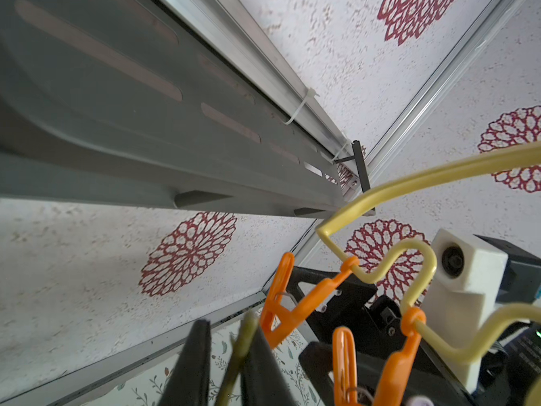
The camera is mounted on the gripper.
(1) Horizontal alignment with the orange clothespin at x=346, y=379 requires moving which way, left or right?
Solution: Right, judging by the image.
(2) What advance is still needed to bring the fingertips level with the orange clothespin at x=346, y=379?
Solution: Approx. 1.7 centimetres.
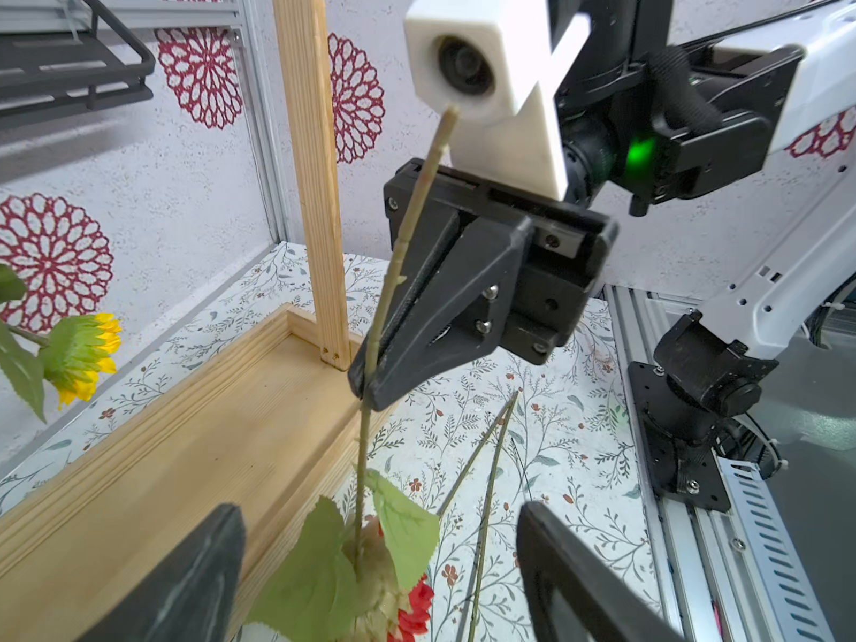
(3) Horizontal alignment with the flower stem at x=486, y=509 requires moving which way, left or right?
Solution: Right, judging by the image.
(4) What advance is still needed to bring the fingertips level with the flower stem at x=486, y=509?
Solution: Approx. 19.3 centimetres.
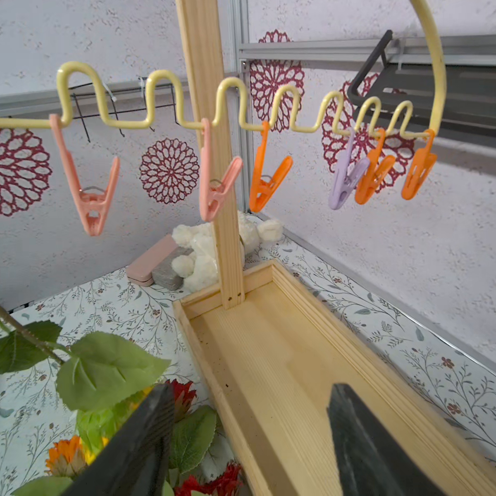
(5) Horizontal alignment with the post at x=206, y=67 requires moving which way, left or right?
Solution: Left, judging by the image.
(6) What advance is still needed to bring the fingertips level with the post at x=206, y=67?
Solution: Approx. 31.3 centimetres.
